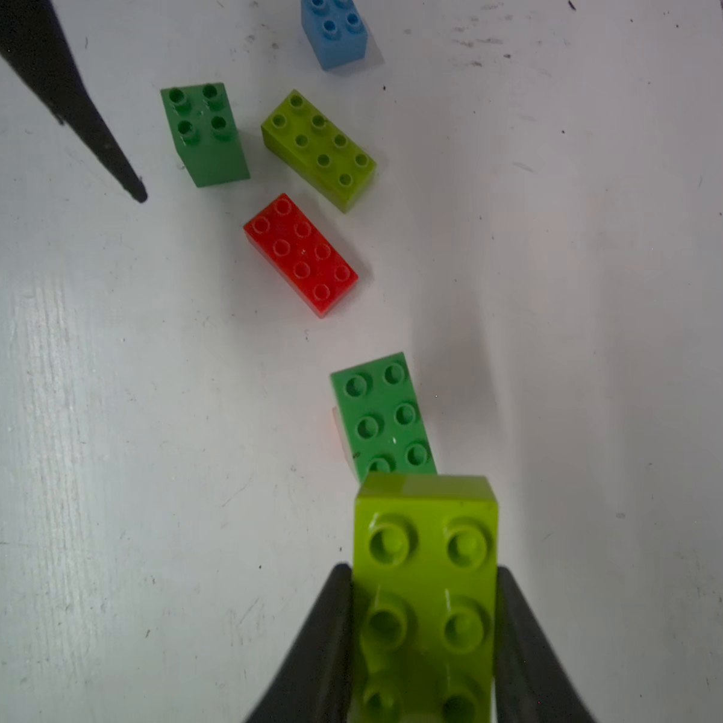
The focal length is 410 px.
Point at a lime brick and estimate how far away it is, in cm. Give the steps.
Position in the image: (426, 518)
Opposite edges: (354, 597), (495, 600)
Span in the image = √((495 − 354)² + (600 − 597)²) = 141 px
Real span ≈ 2.8 cm
Distance = focal length × real span ÷ span in the image = 410 × 2.8 ÷ 141 = 8.1 cm
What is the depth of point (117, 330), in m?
0.23
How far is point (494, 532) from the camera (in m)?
0.08
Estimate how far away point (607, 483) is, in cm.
30.2
